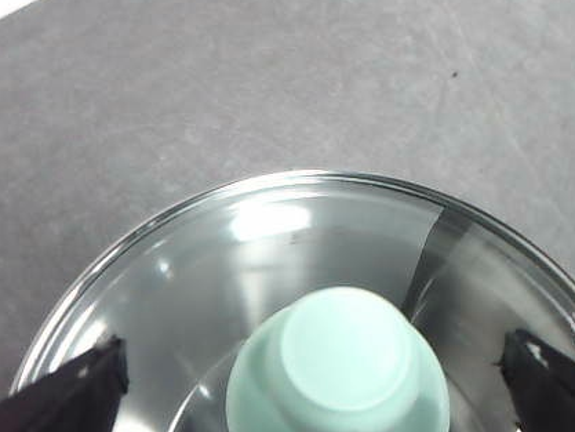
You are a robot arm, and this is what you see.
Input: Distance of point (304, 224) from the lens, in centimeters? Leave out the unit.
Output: 19.9
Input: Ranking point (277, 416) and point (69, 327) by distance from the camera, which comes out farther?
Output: point (69, 327)
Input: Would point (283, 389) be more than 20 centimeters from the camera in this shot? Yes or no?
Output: no
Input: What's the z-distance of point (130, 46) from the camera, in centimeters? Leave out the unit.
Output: 46.1
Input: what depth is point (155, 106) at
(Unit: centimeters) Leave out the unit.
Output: 42.5
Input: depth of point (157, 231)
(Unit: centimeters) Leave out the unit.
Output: 18.1
